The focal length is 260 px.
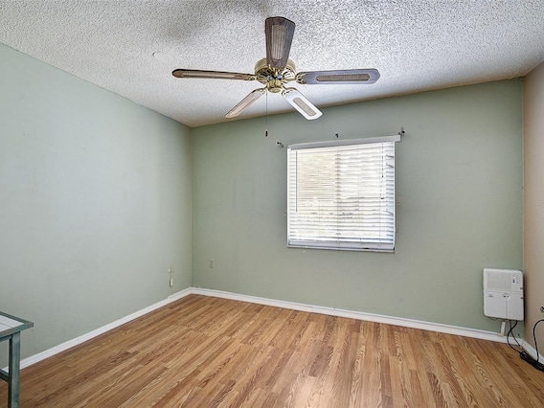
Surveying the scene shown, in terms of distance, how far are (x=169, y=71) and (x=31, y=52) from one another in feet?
3.24

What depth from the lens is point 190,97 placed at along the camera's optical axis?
278 cm

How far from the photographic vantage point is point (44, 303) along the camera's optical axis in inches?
81.4

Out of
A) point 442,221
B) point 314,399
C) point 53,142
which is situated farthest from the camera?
point 442,221

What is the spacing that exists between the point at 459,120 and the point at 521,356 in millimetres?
2113

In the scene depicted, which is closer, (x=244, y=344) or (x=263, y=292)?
(x=244, y=344)

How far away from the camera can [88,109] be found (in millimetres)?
2430

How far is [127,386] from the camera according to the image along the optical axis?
1760 millimetres

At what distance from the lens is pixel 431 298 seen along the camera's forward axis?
2.63 metres

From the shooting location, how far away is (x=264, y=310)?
3108 millimetres

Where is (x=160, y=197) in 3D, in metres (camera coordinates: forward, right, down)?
(3.26, -1.43, -0.08)

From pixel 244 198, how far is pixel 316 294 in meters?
1.51

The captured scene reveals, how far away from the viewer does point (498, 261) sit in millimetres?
2439

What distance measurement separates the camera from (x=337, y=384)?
1.81 meters

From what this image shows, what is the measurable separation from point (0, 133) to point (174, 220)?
193 centimetres

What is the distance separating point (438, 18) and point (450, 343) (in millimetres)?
2595

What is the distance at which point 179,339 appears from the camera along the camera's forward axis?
241 centimetres

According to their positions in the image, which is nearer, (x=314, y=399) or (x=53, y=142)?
(x=314, y=399)

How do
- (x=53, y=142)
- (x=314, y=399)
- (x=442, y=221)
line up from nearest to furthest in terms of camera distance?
(x=314, y=399)
(x=53, y=142)
(x=442, y=221)

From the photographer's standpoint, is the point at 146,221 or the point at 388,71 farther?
the point at 146,221

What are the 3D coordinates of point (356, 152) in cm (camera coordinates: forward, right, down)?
(291, 95, -57)

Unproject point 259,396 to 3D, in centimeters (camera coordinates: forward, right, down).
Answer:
(169, -9, 126)

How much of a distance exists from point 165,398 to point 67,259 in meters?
1.48
